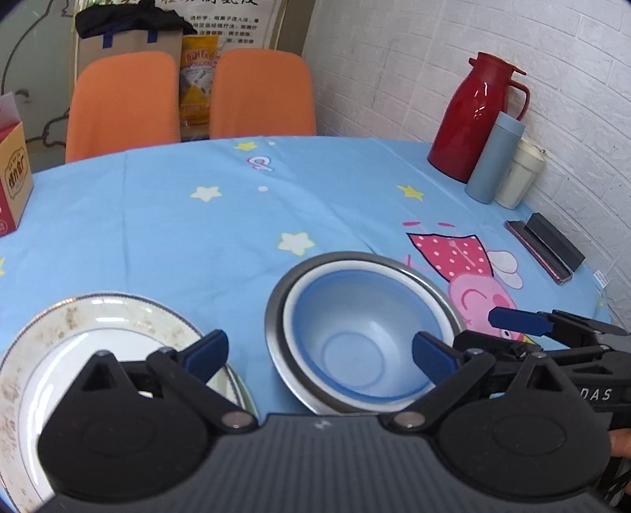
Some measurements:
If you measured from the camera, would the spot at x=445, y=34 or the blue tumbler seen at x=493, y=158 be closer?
the blue tumbler seen at x=493, y=158

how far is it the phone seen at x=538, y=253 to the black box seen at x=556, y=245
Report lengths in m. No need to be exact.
0.10 m

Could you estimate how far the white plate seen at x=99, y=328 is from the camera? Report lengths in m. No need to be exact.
0.15 m

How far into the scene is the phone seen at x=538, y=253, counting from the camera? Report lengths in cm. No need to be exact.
41 cm

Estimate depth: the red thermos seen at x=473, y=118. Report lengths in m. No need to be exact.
0.49 m

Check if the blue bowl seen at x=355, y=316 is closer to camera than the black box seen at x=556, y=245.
yes

